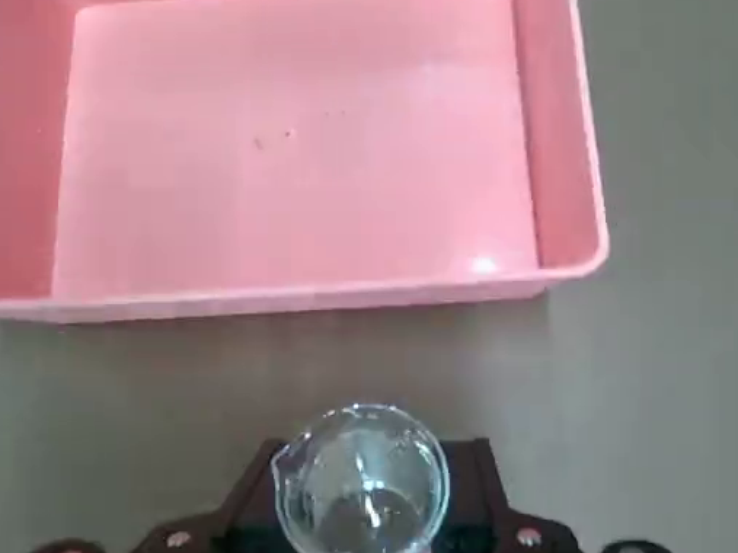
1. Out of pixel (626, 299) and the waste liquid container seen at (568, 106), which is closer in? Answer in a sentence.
Depth-wise, of pixel (626, 299) and the waste liquid container seen at (568, 106), the nearer is the waste liquid container seen at (568, 106).
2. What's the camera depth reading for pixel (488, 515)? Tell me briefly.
The range from the camera to pixel (488, 515) is 10.8 cm.
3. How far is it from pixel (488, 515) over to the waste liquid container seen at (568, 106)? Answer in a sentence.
Pixel (488, 515) and the waste liquid container seen at (568, 106) are 20.5 cm apart.
